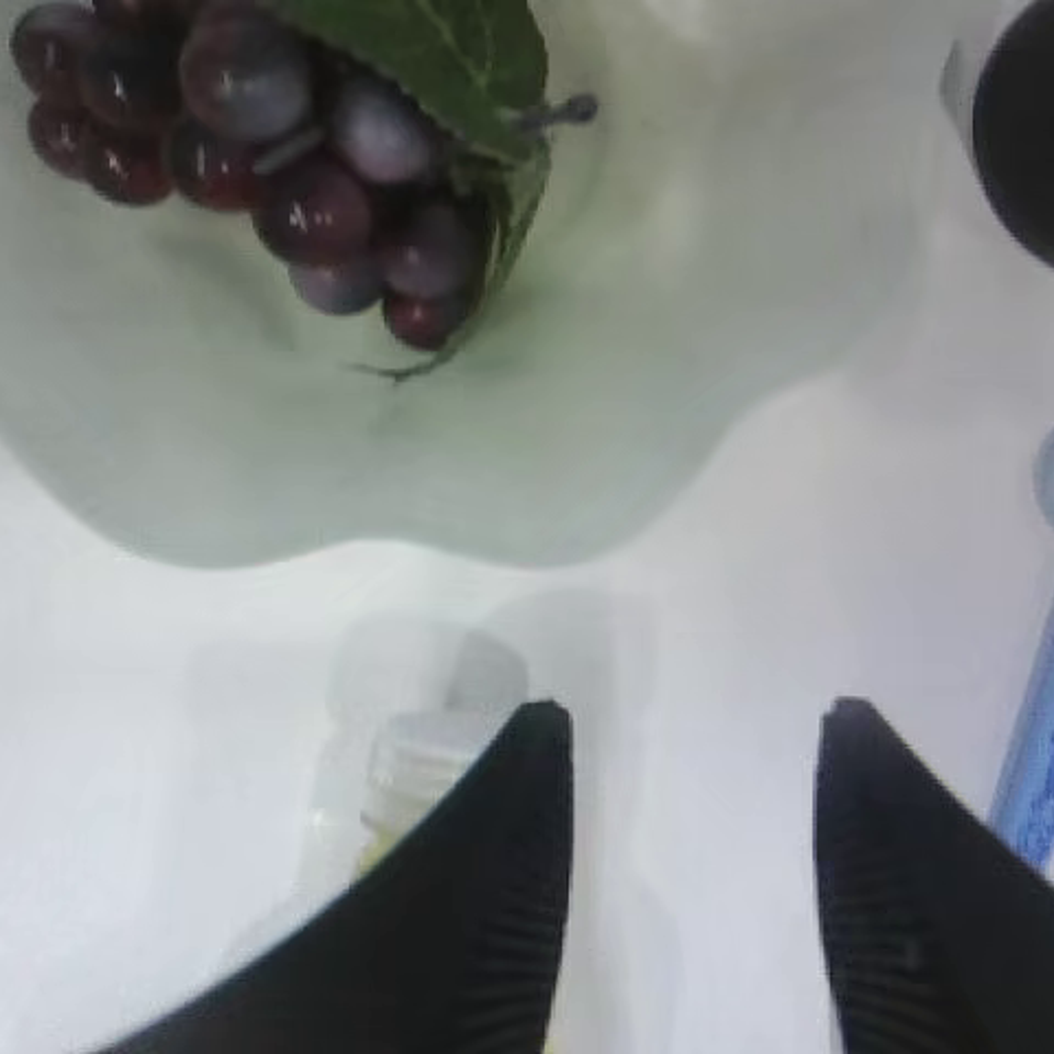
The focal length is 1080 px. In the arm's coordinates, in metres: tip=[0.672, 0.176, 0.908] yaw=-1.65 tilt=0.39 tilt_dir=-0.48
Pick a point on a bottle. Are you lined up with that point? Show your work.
Bottle: at (416, 736)
Going straight down, the gripper lands at: (600, 621)
Error right in the picture ≈ -0.038 m
Error up in the picture ≈ -0.016 m
Picture right, in the arm's axes = (cos(yaw), sin(yaw)) = (cos(-1.65), sin(-1.65)) = (-0.079, -0.997)
Picture up, in the arm's axes = (-sin(yaw), cos(yaw)) = (0.997, -0.079)
Move = error right × picture right + error up × picture up = -0.038 × (-0.079, -0.997) + (-0.016) × (0.997, -0.079) = (-0.013, 0.039) m
Goal = tip + move = (0.672, 0.176) + (-0.013, 0.039) = (0.659, 0.215) m
Length of the move = √((-0.013)² + 0.039²) = 0.041 m
Lined up (within 0.02 m)? 0.041 ≥ 0.02, so no
